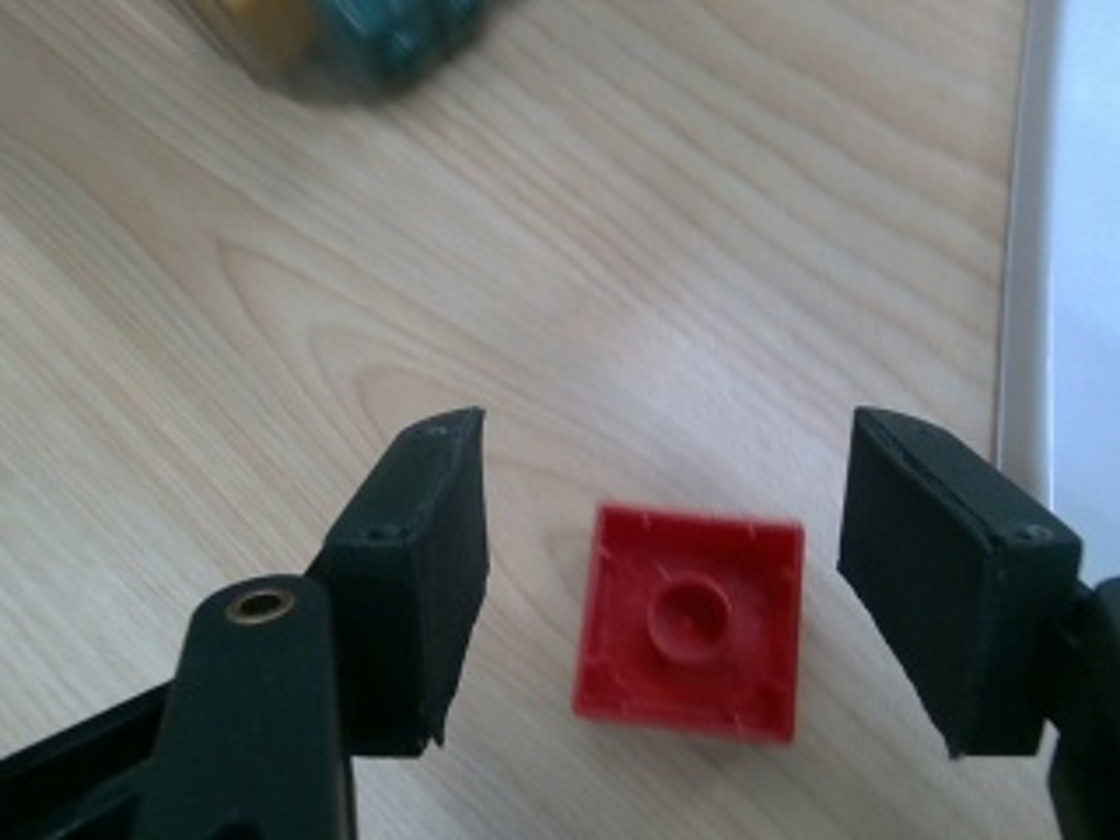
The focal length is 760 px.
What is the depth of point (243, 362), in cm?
15.6
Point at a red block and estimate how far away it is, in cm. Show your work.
Pixel: (691, 635)
Edge pixels: (682, 729), (703, 517)
Span in pixels = sqrt((703 - 682)**2 + (729 - 517)**2) = 213 px
Real span ~ 3.2 cm
Depth = focal length * real span / span in pixels = 760 * 3.2 / 213 = 11.4 cm
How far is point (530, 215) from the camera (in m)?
0.160
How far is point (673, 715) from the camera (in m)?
0.115
